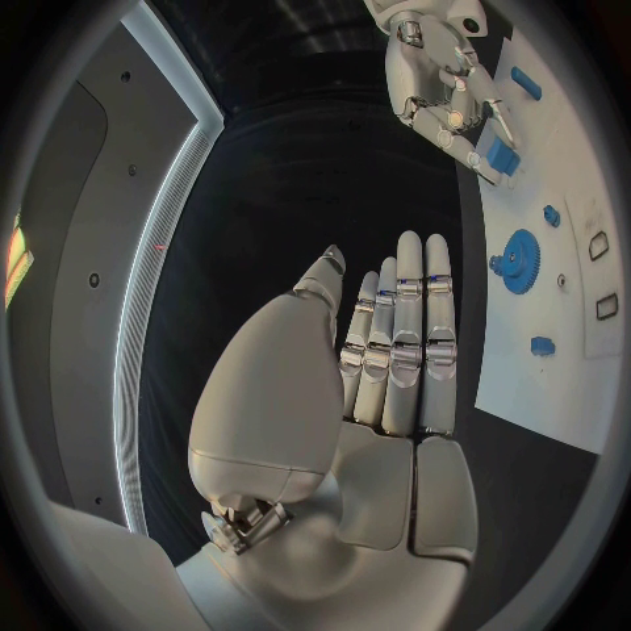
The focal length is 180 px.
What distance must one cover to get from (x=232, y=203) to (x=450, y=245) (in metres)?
1.04

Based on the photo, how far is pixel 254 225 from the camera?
760mm

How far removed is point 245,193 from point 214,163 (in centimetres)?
55.1

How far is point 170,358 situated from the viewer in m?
0.86

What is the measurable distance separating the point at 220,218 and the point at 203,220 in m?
0.18

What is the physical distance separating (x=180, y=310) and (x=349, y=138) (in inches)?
45.96

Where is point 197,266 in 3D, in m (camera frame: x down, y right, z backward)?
(-0.228, -0.678, -0.862)

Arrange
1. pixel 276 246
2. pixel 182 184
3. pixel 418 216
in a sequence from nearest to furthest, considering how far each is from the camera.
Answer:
pixel 418 216
pixel 276 246
pixel 182 184

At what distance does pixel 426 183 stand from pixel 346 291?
0.49m

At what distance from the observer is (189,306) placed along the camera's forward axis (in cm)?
84.1

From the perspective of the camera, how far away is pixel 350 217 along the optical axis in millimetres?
622

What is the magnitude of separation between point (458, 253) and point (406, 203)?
0.777 feet

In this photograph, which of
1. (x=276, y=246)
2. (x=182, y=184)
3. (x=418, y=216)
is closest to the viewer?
(x=418, y=216)

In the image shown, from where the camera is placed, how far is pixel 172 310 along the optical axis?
89.8 centimetres

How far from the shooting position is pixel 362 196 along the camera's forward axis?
618mm

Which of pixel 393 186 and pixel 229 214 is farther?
pixel 229 214

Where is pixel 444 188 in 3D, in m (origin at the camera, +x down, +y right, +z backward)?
(-0.403, 0.500, -0.525)

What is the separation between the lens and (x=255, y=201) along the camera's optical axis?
2.564 ft

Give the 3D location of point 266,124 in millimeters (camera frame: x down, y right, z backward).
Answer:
(-1014, -339, -885)

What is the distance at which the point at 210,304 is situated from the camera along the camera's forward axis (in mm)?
786

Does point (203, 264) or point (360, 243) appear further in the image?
point (203, 264)

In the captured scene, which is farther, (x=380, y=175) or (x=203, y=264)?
(x=203, y=264)

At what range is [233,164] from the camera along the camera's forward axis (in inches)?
35.73
